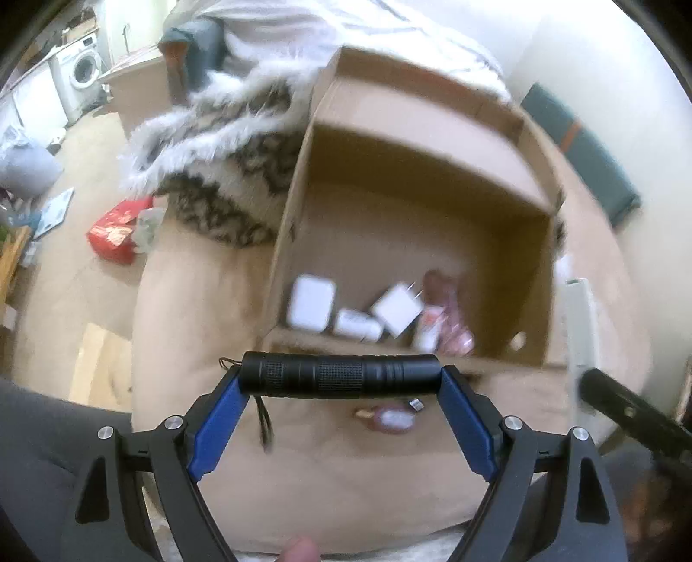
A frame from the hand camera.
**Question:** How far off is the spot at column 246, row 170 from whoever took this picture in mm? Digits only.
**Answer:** 248

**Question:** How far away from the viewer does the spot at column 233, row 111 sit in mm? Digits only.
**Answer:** 250

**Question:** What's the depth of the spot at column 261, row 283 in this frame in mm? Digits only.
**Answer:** 280

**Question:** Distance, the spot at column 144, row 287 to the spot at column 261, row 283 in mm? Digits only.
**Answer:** 150

